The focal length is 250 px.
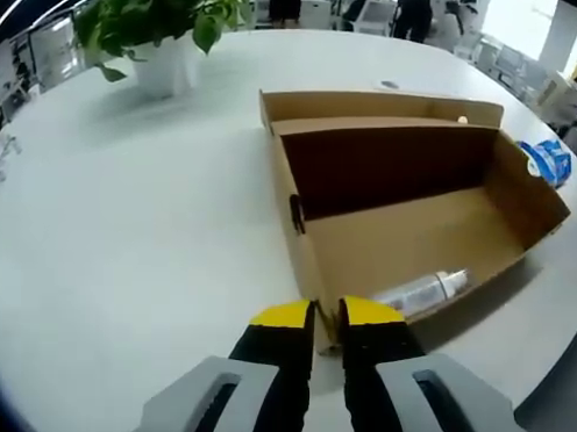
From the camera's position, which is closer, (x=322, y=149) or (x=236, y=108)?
(x=322, y=149)

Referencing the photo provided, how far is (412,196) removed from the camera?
0.861ft

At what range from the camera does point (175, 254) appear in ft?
0.727

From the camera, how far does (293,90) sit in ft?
1.373

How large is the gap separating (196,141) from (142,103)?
0.741 feet

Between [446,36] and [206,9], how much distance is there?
3.231 meters

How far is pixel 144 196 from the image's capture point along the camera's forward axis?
0.863 ft

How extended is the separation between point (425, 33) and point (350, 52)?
263.2cm

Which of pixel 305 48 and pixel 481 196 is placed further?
pixel 305 48

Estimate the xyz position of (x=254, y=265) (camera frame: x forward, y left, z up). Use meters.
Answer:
(0.218, 0.032, -0.045)

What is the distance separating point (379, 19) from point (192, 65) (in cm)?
258.7

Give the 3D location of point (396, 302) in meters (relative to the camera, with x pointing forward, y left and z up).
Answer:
(0.163, -0.077, -0.067)

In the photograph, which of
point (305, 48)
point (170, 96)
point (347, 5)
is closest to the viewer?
point (170, 96)

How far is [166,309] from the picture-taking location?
0.190 meters

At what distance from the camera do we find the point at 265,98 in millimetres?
302

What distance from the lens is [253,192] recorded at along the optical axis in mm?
268

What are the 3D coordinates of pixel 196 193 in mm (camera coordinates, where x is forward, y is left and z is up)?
(267, 106, 24)

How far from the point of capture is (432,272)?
0.204 metres

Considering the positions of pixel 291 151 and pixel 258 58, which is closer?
pixel 291 151

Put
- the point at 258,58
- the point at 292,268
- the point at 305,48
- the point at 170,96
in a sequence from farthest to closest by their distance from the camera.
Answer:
the point at 305,48 → the point at 258,58 → the point at 170,96 → the point at 292,268

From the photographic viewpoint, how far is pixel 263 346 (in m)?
0.076

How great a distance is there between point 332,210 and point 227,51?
61.5 centimetres

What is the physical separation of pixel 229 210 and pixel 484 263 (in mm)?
284
